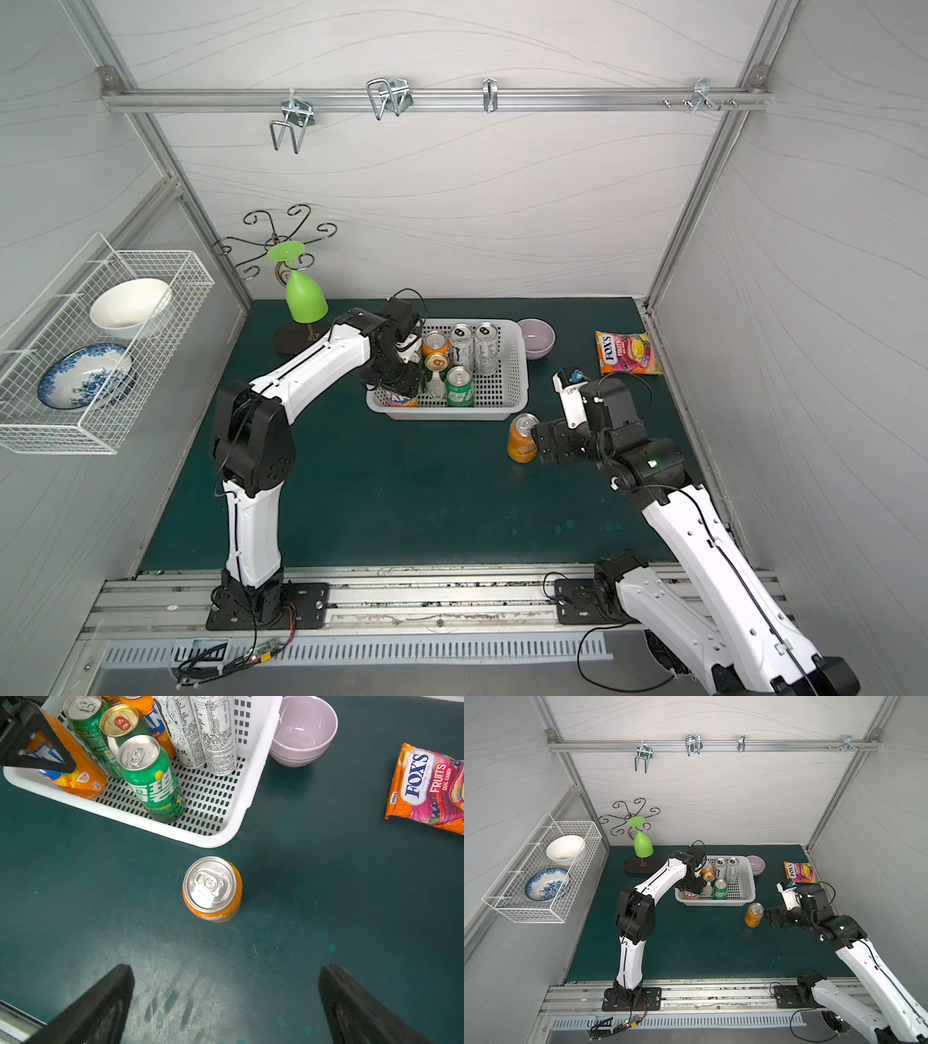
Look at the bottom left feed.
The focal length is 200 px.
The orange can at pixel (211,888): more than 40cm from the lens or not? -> No
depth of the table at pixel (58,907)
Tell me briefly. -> About 31.2cm.
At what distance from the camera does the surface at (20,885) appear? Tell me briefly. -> Looks like 32.2cm.
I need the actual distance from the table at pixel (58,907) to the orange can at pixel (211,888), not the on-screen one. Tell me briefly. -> Close to 29.6cm.
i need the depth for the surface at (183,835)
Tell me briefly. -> Around 22.5cm.
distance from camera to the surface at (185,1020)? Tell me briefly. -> Depth: 26.9cm.
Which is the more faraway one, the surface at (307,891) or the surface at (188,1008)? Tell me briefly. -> Farther: the surface at (307,891)
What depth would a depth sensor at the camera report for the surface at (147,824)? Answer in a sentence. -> It's 23.0cm away.
